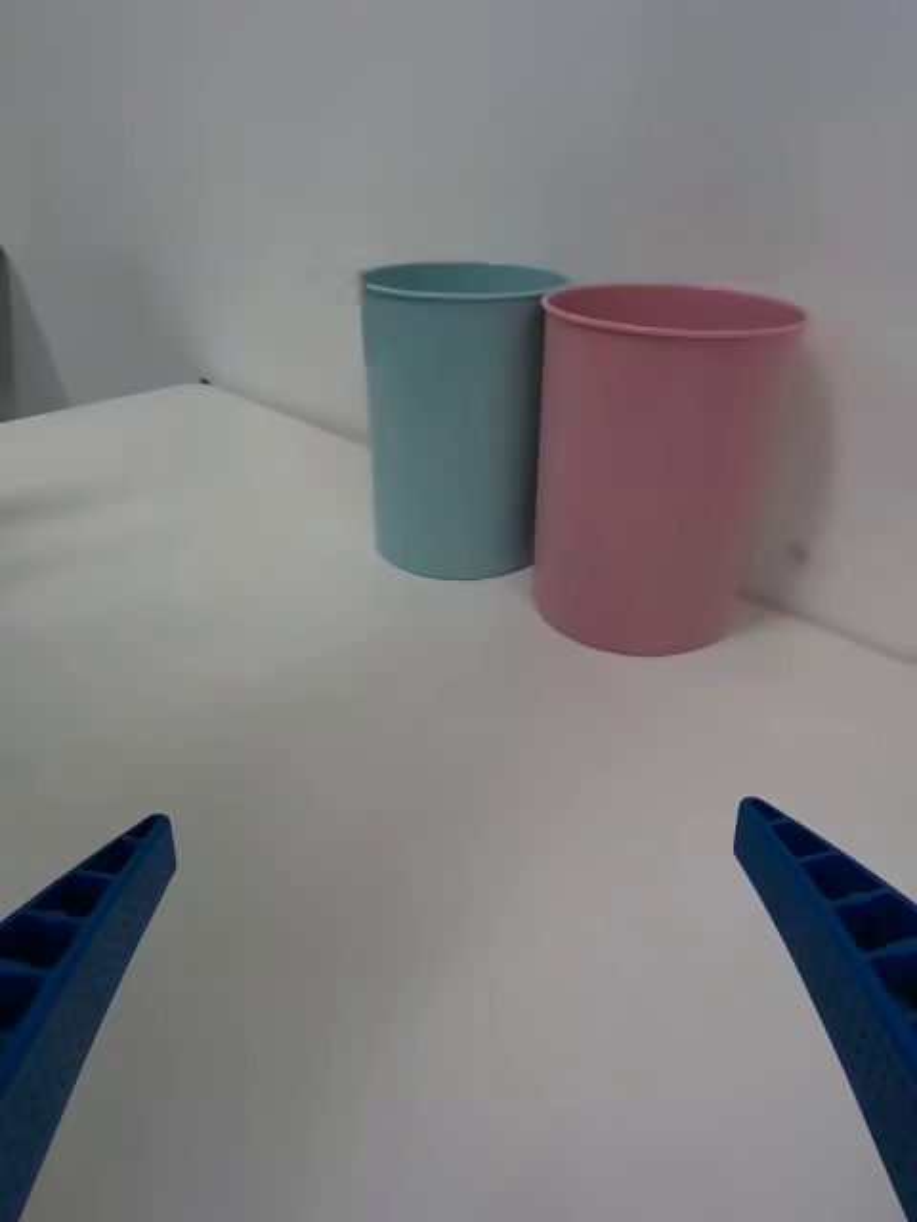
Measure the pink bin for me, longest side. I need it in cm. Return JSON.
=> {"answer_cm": 26}
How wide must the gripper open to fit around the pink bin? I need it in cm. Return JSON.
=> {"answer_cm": 14}
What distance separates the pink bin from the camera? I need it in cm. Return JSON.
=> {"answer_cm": 45}
